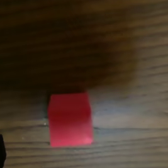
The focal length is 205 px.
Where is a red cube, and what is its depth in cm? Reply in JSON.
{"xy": [70, 119], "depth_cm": 12.1}
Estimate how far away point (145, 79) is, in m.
0.153
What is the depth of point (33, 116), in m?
0.147
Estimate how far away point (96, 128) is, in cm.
15.4
